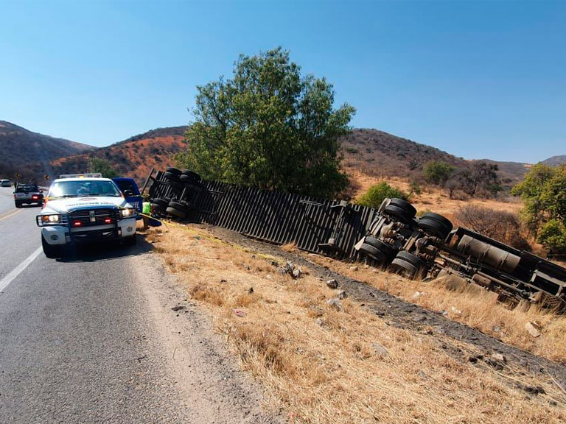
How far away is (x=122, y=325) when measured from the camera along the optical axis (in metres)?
4.22

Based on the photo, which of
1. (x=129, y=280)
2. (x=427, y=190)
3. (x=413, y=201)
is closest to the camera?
(x=129, y=280)

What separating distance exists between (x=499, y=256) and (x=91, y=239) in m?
10.2

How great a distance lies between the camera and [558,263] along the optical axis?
16.0m

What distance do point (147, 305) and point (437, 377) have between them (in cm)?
392

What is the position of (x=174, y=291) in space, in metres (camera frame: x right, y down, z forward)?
(-1.87, 1.35, 5.65)

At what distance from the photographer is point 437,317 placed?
6634 millimetres

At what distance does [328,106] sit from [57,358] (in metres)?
16.7

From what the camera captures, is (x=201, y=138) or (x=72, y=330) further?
(x=201, y=138)

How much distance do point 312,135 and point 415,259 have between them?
10.2m

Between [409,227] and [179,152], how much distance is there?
60.2ft

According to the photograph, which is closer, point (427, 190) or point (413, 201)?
point (413, 201)

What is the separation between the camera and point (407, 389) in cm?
323

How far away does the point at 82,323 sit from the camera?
4.24m

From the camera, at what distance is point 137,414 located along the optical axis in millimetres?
2641

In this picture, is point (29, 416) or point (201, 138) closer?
point (29, 416)

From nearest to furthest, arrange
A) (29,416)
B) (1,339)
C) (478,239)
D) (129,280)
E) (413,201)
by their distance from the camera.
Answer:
(29,416) → (1,339) → (129,280) → (478,239) → (413,201)

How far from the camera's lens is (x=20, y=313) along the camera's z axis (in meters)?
4.47

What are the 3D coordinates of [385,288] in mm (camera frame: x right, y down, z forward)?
(2670, 1984, 8812)

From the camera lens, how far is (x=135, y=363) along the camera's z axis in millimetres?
3360

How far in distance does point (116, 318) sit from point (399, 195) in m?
26.0

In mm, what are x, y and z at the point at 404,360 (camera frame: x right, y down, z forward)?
(1406, 1727, 3940)

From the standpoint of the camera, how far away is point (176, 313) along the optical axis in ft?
15.5
